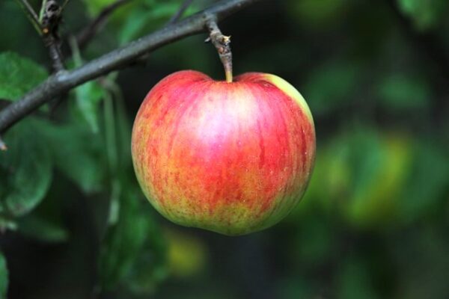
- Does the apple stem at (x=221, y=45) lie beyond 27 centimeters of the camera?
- Yes.
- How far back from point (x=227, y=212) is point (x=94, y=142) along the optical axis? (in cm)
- 17.7 centimeters.
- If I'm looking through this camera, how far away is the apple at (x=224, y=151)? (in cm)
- 44.7 centimeters.
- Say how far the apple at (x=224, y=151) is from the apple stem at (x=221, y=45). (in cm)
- 4.5 centimeters.
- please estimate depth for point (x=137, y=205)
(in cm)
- 59.1 centimeters.
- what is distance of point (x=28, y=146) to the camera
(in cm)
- 56.9 centimeters.
